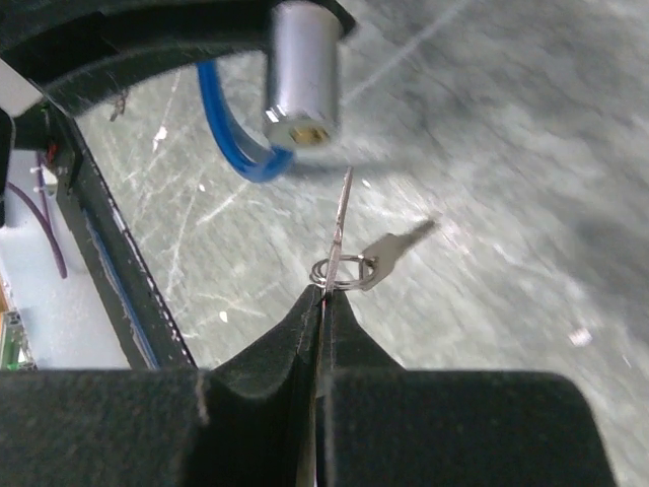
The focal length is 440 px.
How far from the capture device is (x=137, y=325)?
479 millimetres

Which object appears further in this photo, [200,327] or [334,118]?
[200,327]

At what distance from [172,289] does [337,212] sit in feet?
0.748

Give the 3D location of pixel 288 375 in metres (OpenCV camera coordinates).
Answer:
(-0.006, 0.022, 0.074)

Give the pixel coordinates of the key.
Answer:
(342, 228)

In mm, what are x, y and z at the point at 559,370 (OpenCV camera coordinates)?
(101, 55, 184)

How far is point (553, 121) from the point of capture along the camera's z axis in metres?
0.175

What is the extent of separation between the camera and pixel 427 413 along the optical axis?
32 millimetres

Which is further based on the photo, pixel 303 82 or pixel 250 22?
pixel 250 22

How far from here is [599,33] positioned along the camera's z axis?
0.527 feet

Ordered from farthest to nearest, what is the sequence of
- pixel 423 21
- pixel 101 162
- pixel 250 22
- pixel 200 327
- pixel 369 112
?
pixel 101 162 → pixel 200 327 → pixel 369 112 → pixel 423 21 → pixel 250 22

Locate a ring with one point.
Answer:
(343, 272)

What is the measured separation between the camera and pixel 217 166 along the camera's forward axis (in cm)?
34.7

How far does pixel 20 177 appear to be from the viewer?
747 mm

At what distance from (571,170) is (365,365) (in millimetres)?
140

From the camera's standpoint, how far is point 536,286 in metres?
0.187

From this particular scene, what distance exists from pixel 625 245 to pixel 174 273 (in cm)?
35.8

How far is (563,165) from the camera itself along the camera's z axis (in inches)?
6.86

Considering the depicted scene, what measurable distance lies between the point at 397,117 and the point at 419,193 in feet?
0.137
